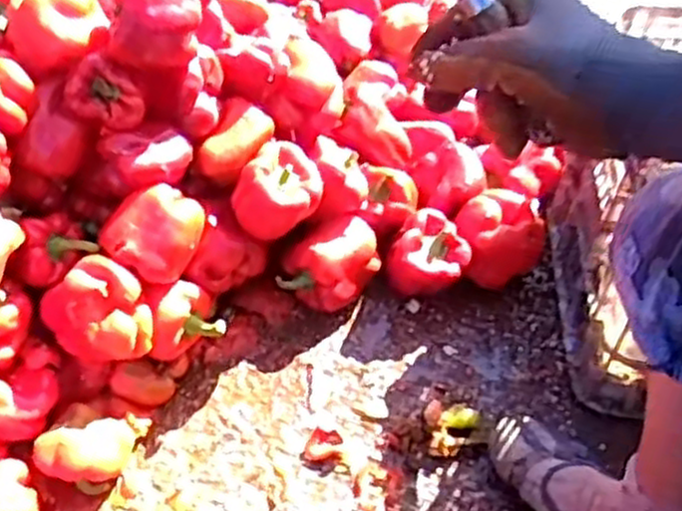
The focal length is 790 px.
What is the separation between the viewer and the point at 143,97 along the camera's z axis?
2.651 ft

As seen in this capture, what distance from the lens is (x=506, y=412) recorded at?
0.901m

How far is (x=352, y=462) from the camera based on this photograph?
0.844 meters

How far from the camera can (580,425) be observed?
35.62 inches

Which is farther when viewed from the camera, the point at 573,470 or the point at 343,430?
the point at 343,430

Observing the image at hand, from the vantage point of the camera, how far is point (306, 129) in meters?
0.943

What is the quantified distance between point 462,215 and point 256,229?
24.8cm

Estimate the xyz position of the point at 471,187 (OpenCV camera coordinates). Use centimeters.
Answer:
(15.1, -8.1, 97.7)

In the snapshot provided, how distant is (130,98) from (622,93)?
0.538 metres

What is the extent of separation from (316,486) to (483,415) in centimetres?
19.9

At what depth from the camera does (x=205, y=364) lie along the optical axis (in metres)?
0.917

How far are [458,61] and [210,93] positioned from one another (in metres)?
0.510

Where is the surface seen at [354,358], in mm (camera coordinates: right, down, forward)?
(13, 121, 940)

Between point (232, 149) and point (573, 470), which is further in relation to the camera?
point (232, 149)

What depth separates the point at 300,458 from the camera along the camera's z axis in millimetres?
849

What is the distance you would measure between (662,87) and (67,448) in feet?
2.047

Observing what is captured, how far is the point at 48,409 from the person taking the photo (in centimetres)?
80.4

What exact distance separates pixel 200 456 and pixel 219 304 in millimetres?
197

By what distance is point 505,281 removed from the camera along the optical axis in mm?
982

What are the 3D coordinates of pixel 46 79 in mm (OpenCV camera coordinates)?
(-311, -186, 800)
